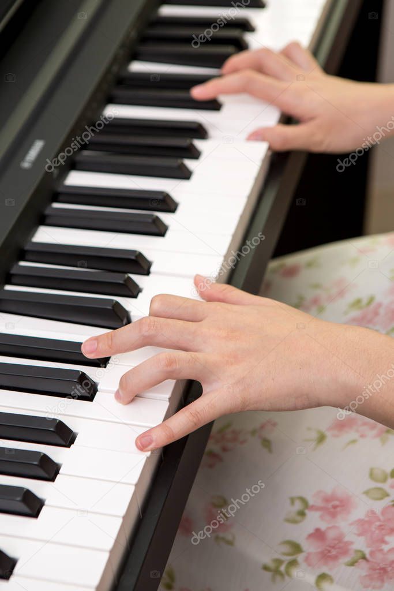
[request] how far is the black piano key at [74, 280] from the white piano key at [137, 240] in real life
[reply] 0.055 metres
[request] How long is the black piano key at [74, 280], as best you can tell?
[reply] 0.086 metres
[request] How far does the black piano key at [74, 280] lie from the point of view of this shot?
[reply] 0.674 metres
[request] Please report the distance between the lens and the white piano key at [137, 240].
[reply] 0.700 metres
